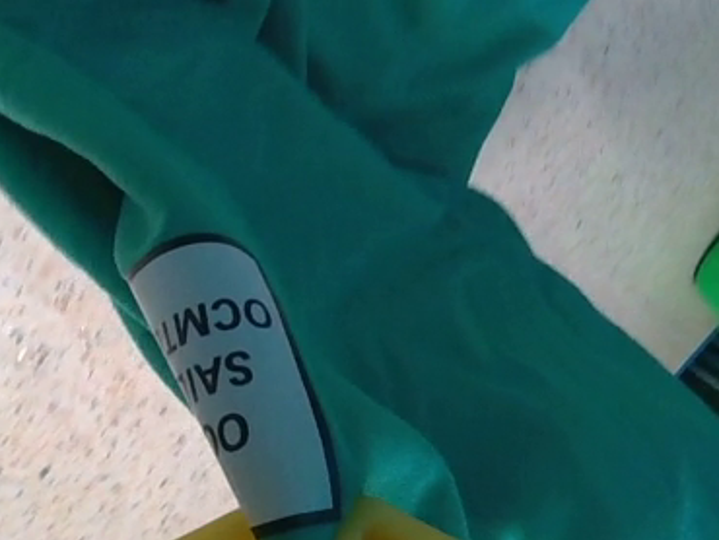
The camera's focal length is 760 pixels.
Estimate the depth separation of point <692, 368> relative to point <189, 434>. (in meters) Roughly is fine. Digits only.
0.47

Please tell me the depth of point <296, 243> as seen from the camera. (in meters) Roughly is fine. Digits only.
0.17

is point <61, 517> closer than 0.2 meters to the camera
no

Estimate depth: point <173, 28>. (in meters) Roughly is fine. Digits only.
0.17

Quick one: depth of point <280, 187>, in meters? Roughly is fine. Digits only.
0.17

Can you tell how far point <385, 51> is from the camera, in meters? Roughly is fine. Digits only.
0.24

